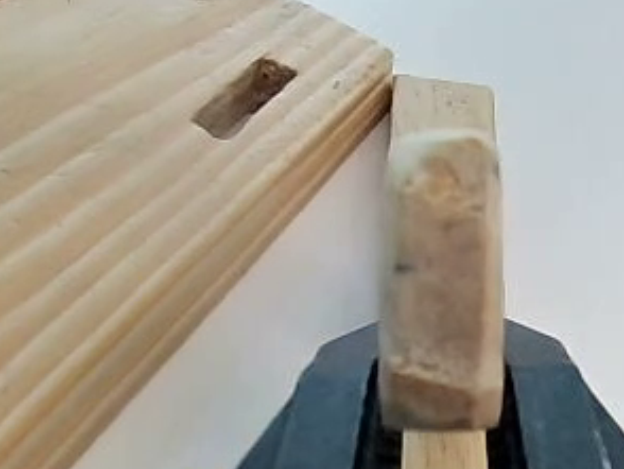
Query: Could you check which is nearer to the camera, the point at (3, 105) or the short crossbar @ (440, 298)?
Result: The nearer one is the short crossbar @ (440, 298).
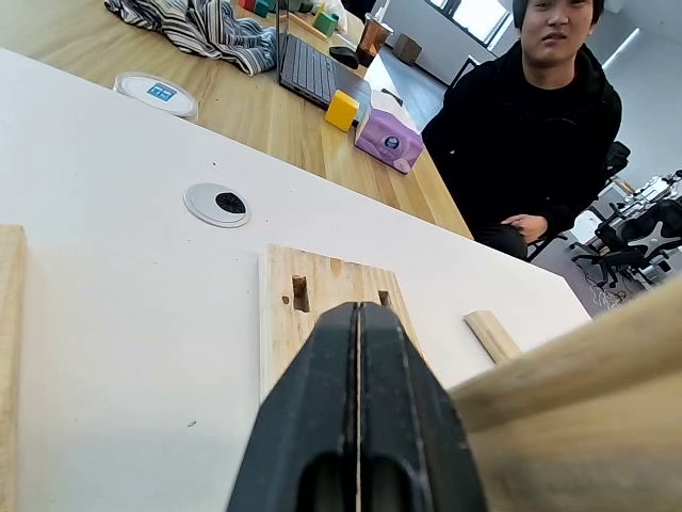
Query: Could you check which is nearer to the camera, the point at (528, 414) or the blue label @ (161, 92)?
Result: The nearer one is the point at (528, 414).
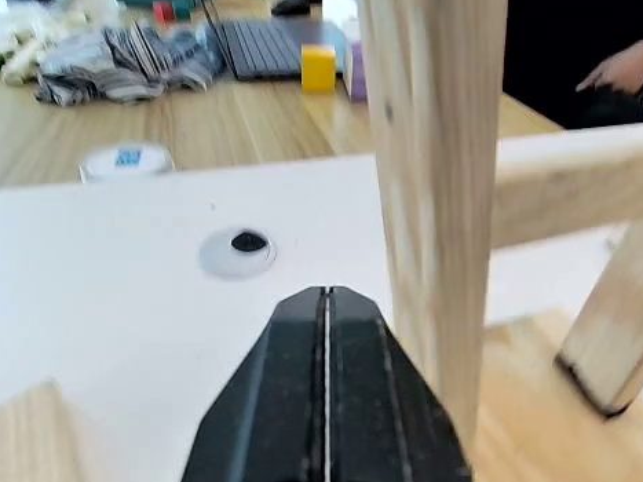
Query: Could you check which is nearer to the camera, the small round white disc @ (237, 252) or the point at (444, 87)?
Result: The nearer one is the point at (444, 87).
